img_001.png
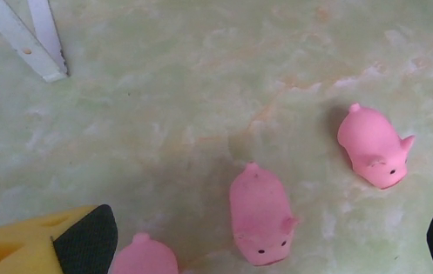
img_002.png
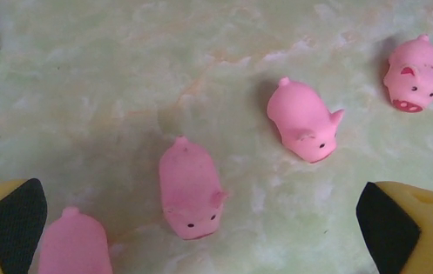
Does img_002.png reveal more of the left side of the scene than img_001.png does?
No.
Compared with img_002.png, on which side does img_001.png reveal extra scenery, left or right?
Left.
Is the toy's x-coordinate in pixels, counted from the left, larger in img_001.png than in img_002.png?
Yes.
